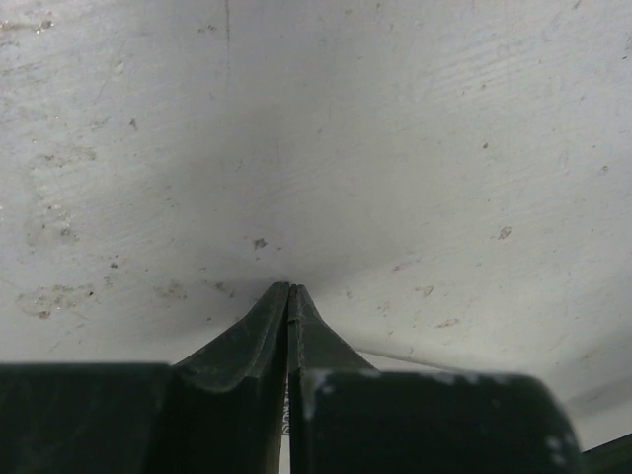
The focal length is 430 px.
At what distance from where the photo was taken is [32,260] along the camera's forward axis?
0.398ft

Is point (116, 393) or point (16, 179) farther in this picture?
point (16, 179)

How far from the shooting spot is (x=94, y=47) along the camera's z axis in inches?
3.98

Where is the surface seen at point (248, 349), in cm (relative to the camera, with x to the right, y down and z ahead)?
(-1.4, 2.3, 8.6)

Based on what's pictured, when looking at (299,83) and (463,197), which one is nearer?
(299,83)

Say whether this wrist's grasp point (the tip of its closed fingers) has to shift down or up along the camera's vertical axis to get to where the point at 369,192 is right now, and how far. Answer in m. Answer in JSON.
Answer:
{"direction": "up", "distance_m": 0.033}

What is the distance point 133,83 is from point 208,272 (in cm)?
6.1

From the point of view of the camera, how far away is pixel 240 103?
11.7cm

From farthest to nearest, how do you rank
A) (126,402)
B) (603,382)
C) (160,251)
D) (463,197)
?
(603,382)
(463,197)
(160,251)
(126,402)

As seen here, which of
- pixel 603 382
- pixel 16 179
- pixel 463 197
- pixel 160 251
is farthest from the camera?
pixel 603 382

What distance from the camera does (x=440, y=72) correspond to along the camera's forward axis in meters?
0.128

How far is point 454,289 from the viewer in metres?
0.173

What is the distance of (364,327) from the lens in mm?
170

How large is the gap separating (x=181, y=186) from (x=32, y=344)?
7.3 centimetres

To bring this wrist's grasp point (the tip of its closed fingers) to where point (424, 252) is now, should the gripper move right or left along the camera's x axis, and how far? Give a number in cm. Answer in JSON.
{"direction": "right", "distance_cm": 4.9}

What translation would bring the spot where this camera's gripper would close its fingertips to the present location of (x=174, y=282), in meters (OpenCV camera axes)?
(-0.037, -0.004, -0.011)

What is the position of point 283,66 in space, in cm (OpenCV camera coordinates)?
(-0.9, -4.6, 11.5)

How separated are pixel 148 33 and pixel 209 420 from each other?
0.312ft

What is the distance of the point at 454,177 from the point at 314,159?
51 mm

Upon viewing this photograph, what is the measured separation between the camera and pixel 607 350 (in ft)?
0.737

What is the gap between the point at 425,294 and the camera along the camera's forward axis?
0.170 m

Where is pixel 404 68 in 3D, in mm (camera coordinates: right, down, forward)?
(25, -48, 124)

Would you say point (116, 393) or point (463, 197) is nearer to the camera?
point (116, 393)

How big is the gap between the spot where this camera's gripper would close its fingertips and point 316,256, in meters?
0.015

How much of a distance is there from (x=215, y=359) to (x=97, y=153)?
6.9cm

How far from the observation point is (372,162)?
0.445ft

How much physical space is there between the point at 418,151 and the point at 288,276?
6.0 centimetres
